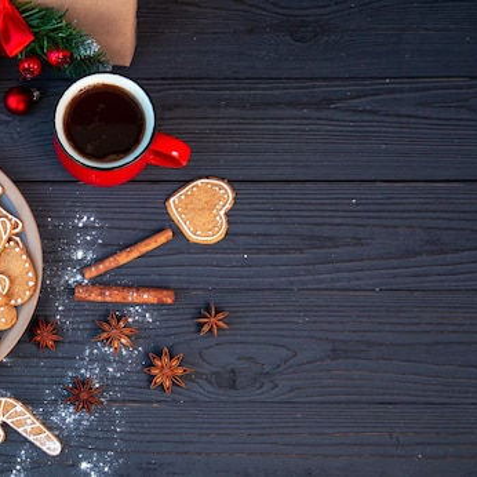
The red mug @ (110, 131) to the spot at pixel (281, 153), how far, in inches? About 6.6 inches.
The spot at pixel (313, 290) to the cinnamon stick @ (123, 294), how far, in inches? About 6.8 inches.
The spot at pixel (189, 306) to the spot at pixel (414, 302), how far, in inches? About 8.0 inches.
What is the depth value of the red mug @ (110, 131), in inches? About 31.9 inches.
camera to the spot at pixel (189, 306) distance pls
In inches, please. About 33.8 inches.
